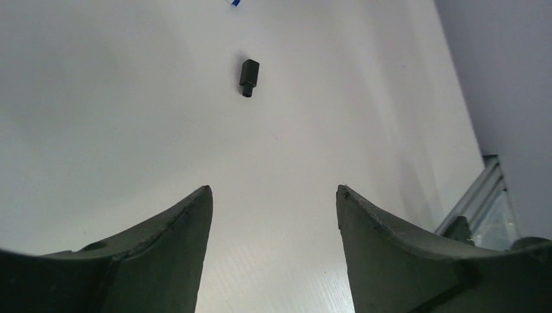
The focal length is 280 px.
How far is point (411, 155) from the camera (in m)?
0.407
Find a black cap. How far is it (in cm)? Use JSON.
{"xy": [248, 77], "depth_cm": 25.5}
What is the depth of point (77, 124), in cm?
18.6
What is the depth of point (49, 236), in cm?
17.3
